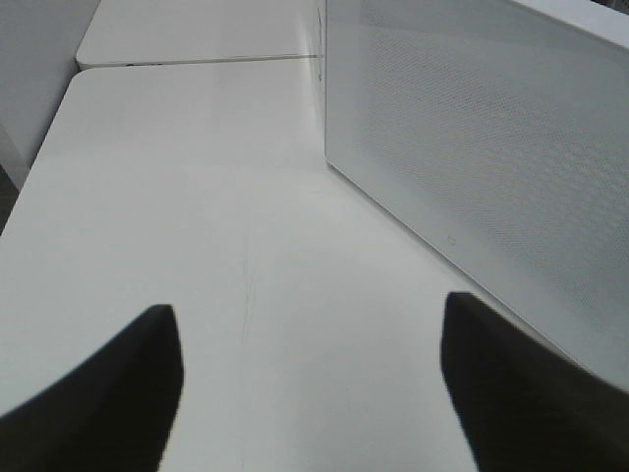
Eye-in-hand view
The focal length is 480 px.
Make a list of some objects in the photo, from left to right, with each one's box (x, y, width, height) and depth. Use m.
gray panel: [0, 0, 98, 188]; 0.628 m
gray panel: [326, 0, 303, 388]; 0.335 m

